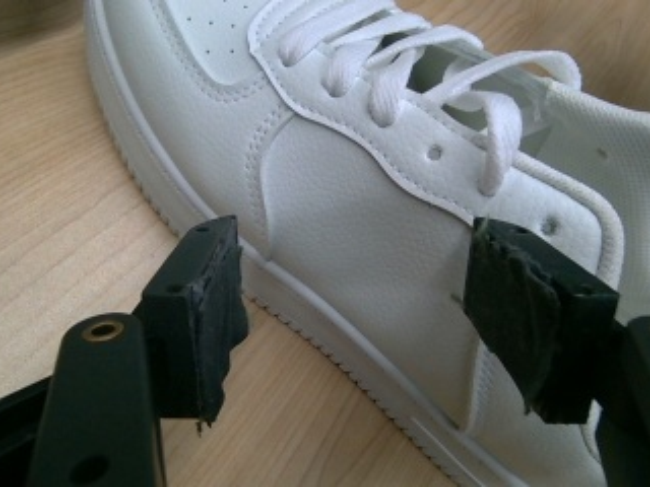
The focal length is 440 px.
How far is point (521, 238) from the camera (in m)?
0.083
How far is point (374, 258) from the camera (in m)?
0.125
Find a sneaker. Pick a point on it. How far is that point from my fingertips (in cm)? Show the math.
Where the fingertips would meet: pixel (350, 251), depth ≈ 11.2 cm
Sneaker: pixel (317, 116), depth ≈ 12.1 cm
Ahead = object depth − fingertip depth = 12.1 − 11.2 = 0.9 cm
Right of the fingertips ≈ -0.8 cm
Down from the fingertips ≈ -3.7 cm
Total distance = √(ahead² + right² + down²) = √(0.9² + (-0.8)² + (-3.7)²) = 3.9 cm
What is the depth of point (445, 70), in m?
0.130
